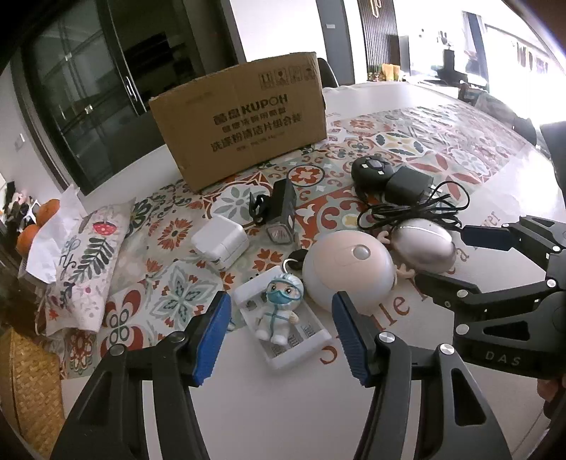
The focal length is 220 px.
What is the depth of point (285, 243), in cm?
21.1
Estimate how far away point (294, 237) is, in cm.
21.4
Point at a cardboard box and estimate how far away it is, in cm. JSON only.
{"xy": [229, 120], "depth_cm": 24.3}
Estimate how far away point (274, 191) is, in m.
0.225
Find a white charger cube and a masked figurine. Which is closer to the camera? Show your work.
White charger cube: pixel (221, 241), depth ≈ 18.9 cm
Masked figurine: pixel (283, 293), depth ≈ 14.3 cm
Comparison: 14.3 < 18.9
Closer: masked figurine
